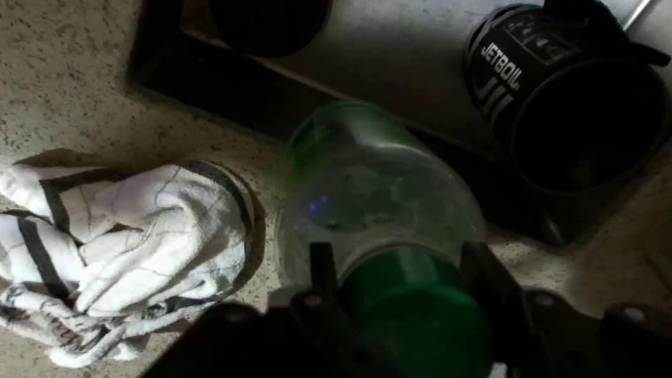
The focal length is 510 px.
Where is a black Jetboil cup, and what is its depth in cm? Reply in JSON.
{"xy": [514, 84], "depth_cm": 35.8}
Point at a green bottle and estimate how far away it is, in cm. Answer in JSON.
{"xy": [368, 189], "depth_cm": 18.2}
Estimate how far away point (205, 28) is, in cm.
48.0
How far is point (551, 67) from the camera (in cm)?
33.4
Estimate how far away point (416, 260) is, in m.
0.14
